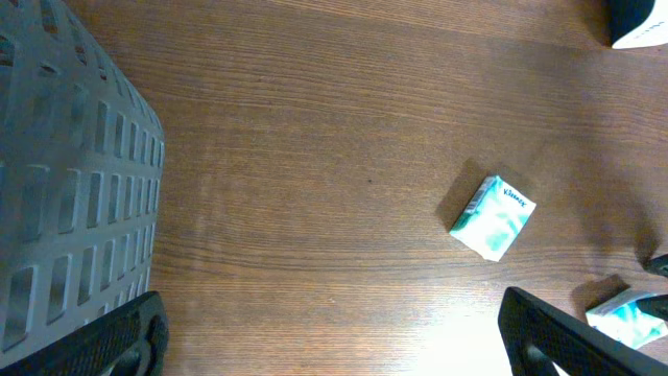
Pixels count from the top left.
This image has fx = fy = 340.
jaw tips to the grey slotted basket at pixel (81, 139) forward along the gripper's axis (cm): 7.2
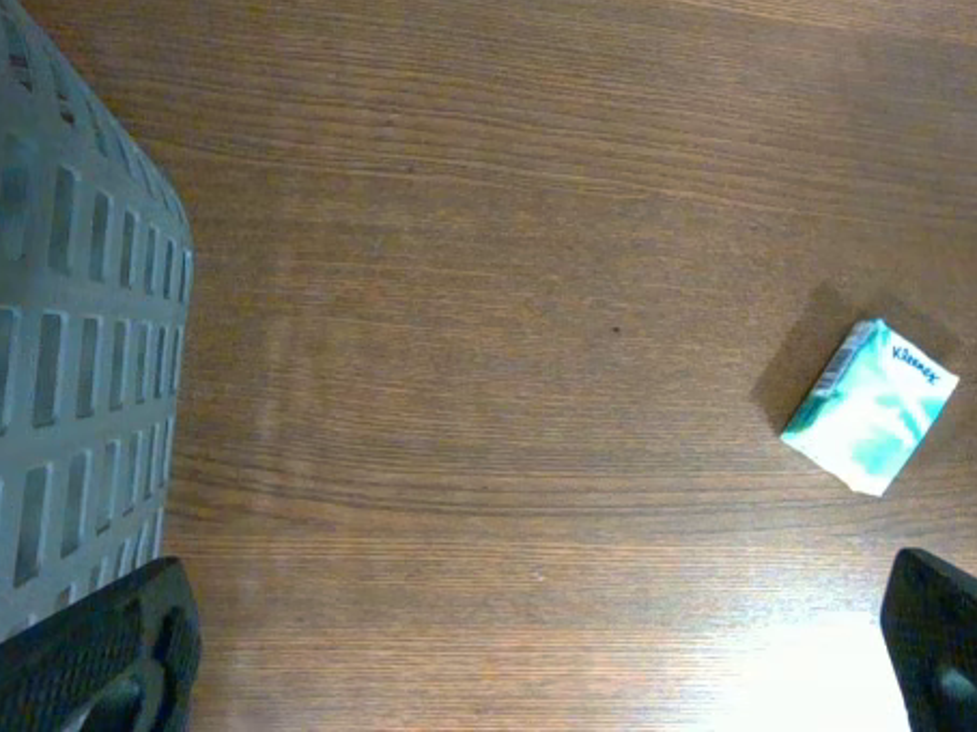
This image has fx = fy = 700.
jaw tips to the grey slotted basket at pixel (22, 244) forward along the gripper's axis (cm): 7.2
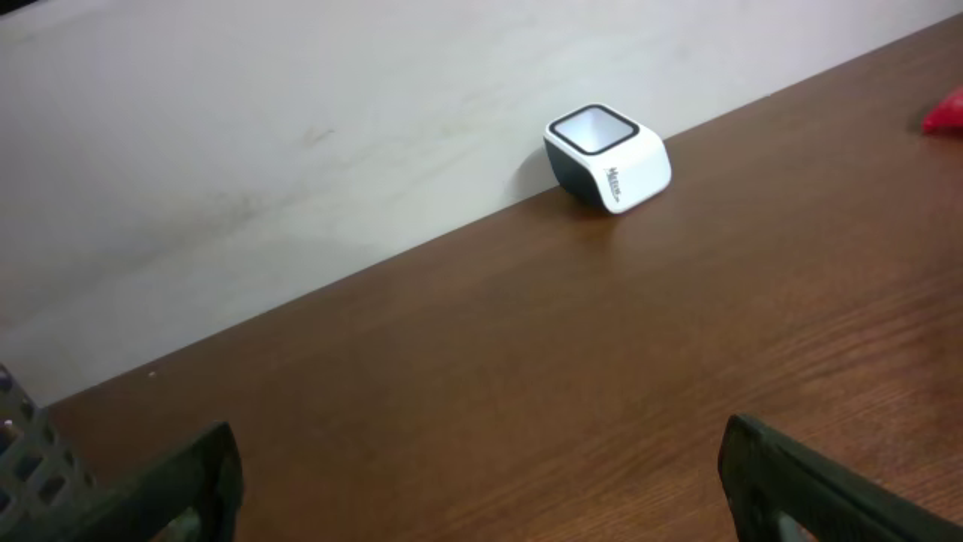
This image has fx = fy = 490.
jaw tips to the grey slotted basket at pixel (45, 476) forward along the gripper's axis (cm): 15.2
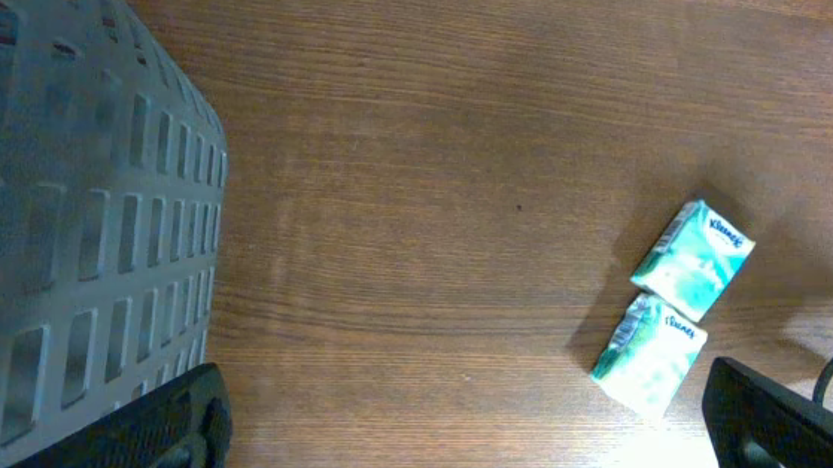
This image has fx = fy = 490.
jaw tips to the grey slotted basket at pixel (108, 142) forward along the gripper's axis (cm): 7.2
